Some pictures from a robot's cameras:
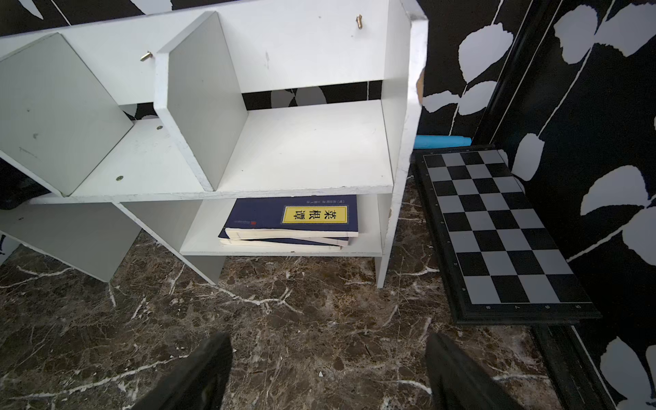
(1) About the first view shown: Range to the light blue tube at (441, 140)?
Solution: 60.0 cm
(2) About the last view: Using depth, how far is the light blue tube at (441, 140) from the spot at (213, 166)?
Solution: 57.0 cm
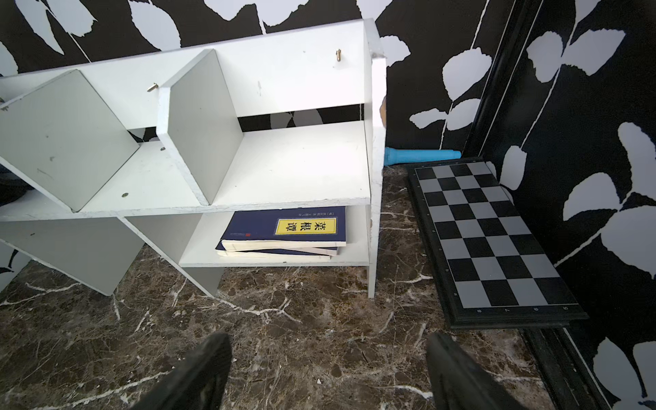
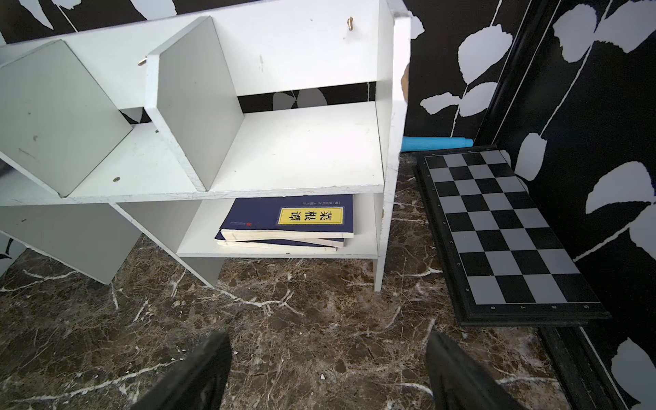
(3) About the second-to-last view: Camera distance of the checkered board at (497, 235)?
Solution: 42.3 cm
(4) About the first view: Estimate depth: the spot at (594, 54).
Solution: 33.6 cm
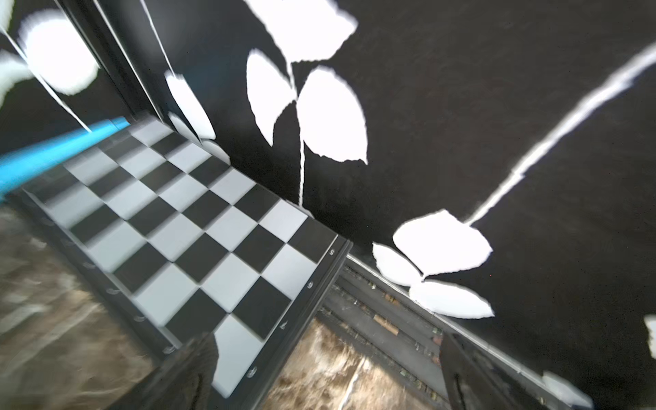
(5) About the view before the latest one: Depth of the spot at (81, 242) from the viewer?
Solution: 44.3 cm
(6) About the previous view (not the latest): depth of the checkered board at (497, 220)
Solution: 41.2 cm
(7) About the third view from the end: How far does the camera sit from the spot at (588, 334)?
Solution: 35.7 cm
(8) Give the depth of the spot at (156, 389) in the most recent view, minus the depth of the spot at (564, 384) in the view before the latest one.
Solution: -24.6 cm
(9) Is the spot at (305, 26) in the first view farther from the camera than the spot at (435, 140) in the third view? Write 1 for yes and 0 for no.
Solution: 0
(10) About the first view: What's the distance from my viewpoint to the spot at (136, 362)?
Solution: 38.2 cm
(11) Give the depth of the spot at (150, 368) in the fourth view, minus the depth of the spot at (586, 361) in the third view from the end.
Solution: -14.9 cm
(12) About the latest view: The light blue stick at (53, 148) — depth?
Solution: 32.5 cm
